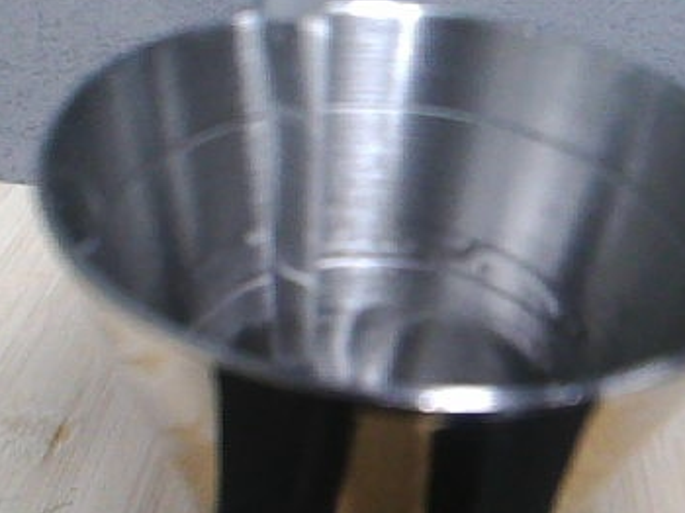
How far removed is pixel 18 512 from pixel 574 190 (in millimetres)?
153

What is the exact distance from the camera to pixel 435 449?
0.05m

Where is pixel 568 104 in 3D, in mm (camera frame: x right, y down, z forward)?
(19, -13, 83)

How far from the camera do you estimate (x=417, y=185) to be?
0.290 feet

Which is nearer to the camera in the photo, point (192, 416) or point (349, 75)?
point (192, 416)

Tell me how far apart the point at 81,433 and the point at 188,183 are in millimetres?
150

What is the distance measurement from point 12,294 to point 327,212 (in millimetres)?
188

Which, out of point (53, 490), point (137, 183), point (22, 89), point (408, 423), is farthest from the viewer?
point (22, 89)

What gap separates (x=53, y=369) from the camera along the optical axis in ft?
0.76

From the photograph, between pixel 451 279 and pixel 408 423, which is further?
pixel 451 279

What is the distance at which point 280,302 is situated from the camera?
8.8 centimetres

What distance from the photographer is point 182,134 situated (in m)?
0.08

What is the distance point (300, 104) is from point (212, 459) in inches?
1.47

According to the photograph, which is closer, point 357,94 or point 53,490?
point 357,94

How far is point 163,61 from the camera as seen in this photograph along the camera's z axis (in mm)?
76

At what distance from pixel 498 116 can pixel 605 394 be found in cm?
4.3

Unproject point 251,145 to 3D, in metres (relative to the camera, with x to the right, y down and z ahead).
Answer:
(-0.008, -0.009, 0.083)

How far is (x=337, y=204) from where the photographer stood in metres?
0.09

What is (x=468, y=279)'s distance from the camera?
90mm

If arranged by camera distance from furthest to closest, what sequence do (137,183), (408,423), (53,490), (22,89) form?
(22,89) → (53,490) → (137,183) → (408,423)

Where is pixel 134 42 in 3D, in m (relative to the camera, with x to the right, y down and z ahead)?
(-0.095, -0.098, 0.443)

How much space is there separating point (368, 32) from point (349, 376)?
31 millimetres

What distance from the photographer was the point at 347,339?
0.295ft
